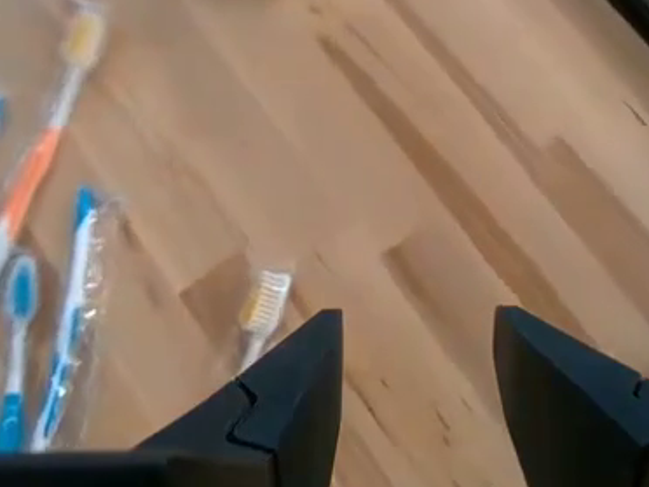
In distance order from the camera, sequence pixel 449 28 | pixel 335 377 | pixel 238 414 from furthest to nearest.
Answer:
pixel 449 28
pixel 335 377
pixel 238 414

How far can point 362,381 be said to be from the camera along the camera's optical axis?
0.862ft

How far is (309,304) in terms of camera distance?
0.271 meters

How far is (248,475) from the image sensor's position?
0.168 ft

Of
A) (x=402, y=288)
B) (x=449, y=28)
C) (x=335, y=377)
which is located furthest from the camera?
(x=449, y=28)

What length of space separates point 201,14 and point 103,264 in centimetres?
13.9

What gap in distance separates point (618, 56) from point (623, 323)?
13.6cm

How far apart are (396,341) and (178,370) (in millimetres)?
103

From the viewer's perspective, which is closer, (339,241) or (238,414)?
(238,414)

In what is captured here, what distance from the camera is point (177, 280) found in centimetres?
27.9

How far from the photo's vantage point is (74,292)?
282mm

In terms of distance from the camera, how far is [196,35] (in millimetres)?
301

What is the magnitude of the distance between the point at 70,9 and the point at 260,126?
0.125 m

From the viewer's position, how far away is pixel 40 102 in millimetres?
303

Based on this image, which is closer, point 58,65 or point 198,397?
point 198,397

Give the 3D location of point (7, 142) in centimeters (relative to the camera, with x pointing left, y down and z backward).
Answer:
(16.1, -5.2, -30.1)

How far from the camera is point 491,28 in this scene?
286mm

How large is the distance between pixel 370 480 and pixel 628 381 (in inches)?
8.11

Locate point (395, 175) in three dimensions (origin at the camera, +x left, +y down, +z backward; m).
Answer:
(-0.036, -0.034, -0.278)

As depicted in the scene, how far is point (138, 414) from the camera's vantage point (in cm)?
27.0

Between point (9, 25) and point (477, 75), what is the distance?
0.250m

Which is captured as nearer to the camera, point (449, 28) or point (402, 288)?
point (402, 288)

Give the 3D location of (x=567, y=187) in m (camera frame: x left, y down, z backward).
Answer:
(-0.120, -0.028, -0.268)
